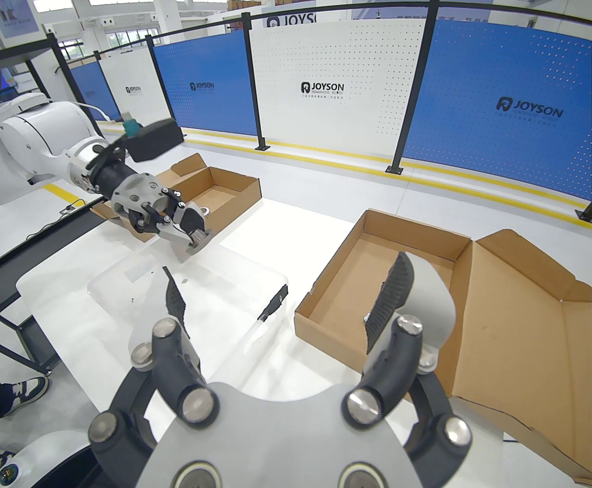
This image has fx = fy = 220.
**Question:** How far is the point at (176, 324) from where the picture was taken?
**Answer:** about 8.2 cm

**Question:** Tell me which of the black box seen at (152, 136) and the point at (298, 132) is more distant from the lens.
**Answer:** the point at (298, 132)

**Question:** The point at (91, 38) vs the point at (389, 167): how much deeper into the scene is the first?
**Answer:** about 104.9 cm

**Question:** Give the depth of the point at (455, 244) relative to the camera.
**Answer:** about 43.2 cm

**Question:** Give me the depth of the point at (480, 168).
**Answer:** about 157.3 cm

**Question:** If I'm looking through this camera, how far away is the point at (348, 295)?
**Answer:** about 41.4 cm

**Question:** How far apart, point to point, are the point at (389, 167) and the black box seen at (152, 136)?
**Answer:** about 204.2 cm

